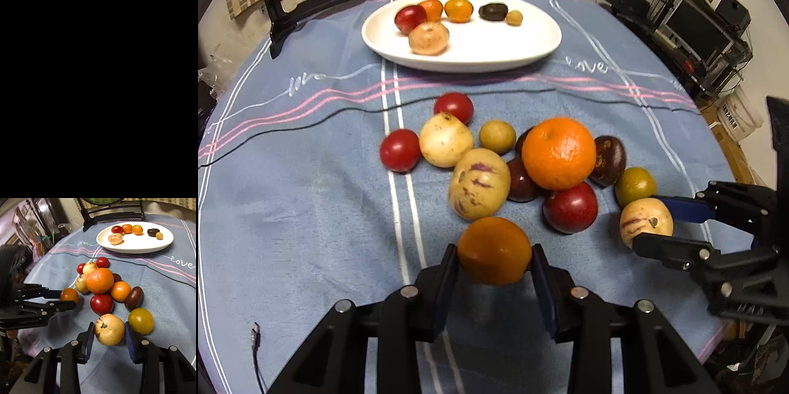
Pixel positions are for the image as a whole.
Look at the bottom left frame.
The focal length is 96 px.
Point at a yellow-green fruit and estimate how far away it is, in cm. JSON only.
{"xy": [140, 321], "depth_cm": 12.0}
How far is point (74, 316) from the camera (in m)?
0.186
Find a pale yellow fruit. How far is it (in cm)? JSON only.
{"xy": [109, 330], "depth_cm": 10.5}
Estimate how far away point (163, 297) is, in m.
0.153
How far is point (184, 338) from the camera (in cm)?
11.1
